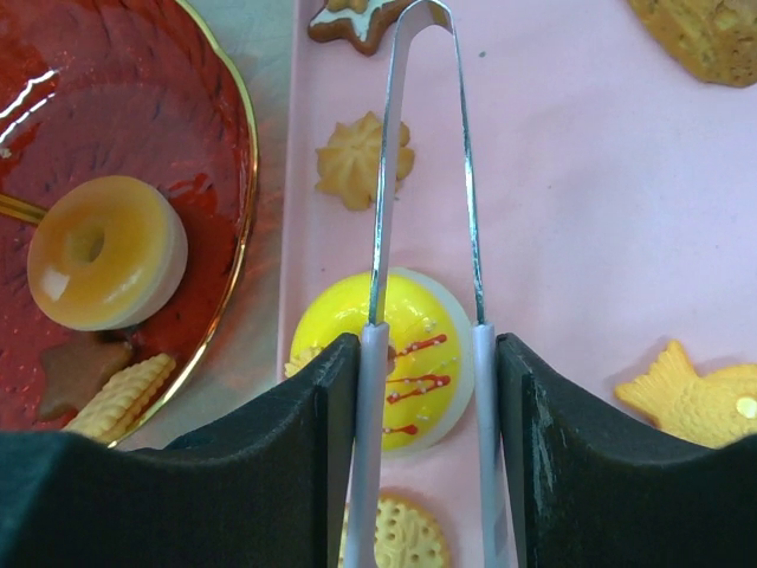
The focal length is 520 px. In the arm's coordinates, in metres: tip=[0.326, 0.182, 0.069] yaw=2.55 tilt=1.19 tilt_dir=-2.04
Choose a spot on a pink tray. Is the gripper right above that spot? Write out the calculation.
Pink tray: at (693, 207)
Spot straight below the gripper: (449, 356)
Gap right in the image ~ 0.086 m
Gap up in the image ~ 0.054 m
Image right, in the arm's axes = (cos(yaw), sin(yaw)) = (cos(2.55), sin(2.55)) = (-0.830, 0.558)
Image up, in the arm's axes = (-sin(yaw), cos(yaw)) = (-0.558, -0.830)
Move = gap right * image right + gap up * image up = 0.086 * (-0.830, 0.558) + 0.054 * (-0.558, -0.830) = (-0.102, 0.003) m
Goal = tip + move = (0.326, 0.182) + (-0.102, 0.003) = (0.224, 0.185) m
Length of the move = sqrt((-0.102)**2 + 0.003**2) = 0.102 m
Lined up (within 0.02 m)? 0.102 >= 0.02, so no
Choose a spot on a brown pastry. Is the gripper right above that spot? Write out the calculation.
Brown pastry: at (731, 40)
Spot straight below the gripper: (449, 356)
Gap right in the image ~ 0.104 m
Gap up in the image ~ 0.111 m
Image right, in the arm's axes = (cos(yaw), sin(yaw)) = (cos(2.55), sin(2.55)) = (-0.830, 0.558)
Image up, in the arm's axes = (-sin(yaw), cos(yaw)) = (-0.558, -0.830)
Move = gap right * image right + gap up * image up = 0.104 * (-0.830, 0.558) + 0.111 * (-0.558, -0.830) = (-0.148, -0.034) m
Goal = tip + move = (0.326, 0.182) + (-0.148, -0.034) = (0.178, 0.148) m
Length of the move = sqrt((-0.148)**2 + (-0.034)**2) = 0.152 m
Lined up (within 0.02 m)? 0.152 >= 0.02, so no
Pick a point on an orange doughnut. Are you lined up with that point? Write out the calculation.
Orange doughnut: at (108, 245)
Spot straight below the gripper: (449, 356)
Gap right in the image ~ -0.139 m
Gap up in the image ~ 0.049 m
Image right, in the arm's axes = (cos(yaw), sin(yaw)) = (cos(2.55), sin(2.55)) = (-0.830, 0.558)
Image up, in the arm's axes = (-sin(yaw), cos(yaw)) = (-0.558, -0.830)
Move = gap right * image right + gap up * image up = -0.139 * (-0.830, 0.558) + 0.049 * (-0.558, -0.830) = (0.088, -0.118) m
Goal = tip + move = (0.326, 0.182) + (0.088, -0.118) = (0.414, 0.064) m
Length of the move = sqrt(0.088**2 + (-0.118)**2) = 0.147 m
Lined up (within 0.02 m)? 0.147 >= 0.02, so no
